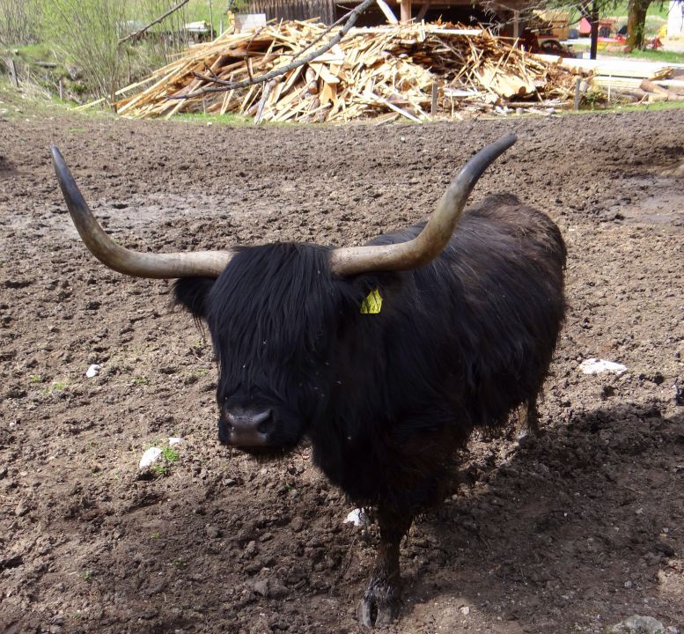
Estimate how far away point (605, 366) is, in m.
5.312
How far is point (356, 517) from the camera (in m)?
4.012
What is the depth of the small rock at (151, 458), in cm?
443.4
